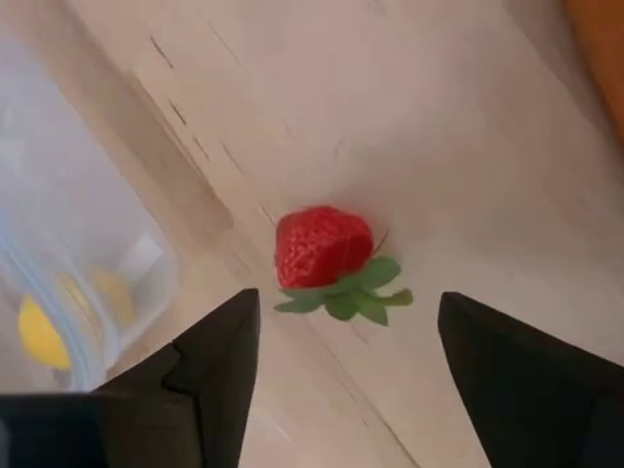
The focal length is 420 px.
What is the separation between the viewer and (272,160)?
15.4 cm

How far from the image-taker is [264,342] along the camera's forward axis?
0.182 m

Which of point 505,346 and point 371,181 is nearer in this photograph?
point 505,346

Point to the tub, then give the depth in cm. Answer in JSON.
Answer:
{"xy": [8, 195], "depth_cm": 22.4}

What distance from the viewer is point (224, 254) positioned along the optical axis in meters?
0.176

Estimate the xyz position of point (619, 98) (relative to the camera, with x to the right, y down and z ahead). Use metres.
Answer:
(0.077, -0.034, 0.107)

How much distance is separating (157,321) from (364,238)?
0.127 meters

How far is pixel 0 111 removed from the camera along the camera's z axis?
0.206m

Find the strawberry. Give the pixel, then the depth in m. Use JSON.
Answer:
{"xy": [324, 250], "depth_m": 0.124}

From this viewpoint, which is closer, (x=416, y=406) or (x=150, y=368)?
(x=150, y=368)

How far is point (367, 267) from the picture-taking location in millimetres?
132

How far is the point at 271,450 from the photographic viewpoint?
201 millimetres

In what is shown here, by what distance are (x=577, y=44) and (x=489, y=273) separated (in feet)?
0.222

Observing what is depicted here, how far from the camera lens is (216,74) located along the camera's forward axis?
6.03 inches

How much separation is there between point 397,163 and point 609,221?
61 mm

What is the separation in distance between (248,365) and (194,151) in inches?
4.05

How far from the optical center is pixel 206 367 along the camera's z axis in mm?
66

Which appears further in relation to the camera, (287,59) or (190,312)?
(190,312)

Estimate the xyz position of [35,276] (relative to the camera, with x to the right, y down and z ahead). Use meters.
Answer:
(-0.158, 0.024, 0.236)
